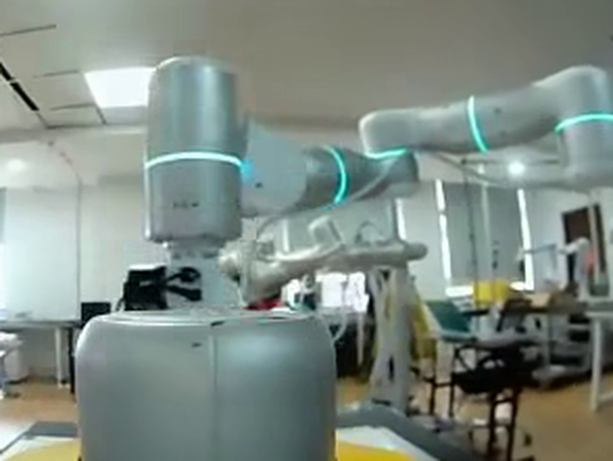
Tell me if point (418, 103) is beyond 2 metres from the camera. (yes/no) Yes
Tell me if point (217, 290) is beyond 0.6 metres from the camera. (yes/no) No
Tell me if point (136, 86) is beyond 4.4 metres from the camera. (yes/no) No
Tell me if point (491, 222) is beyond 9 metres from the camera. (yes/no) No
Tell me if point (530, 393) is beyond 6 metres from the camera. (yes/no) No
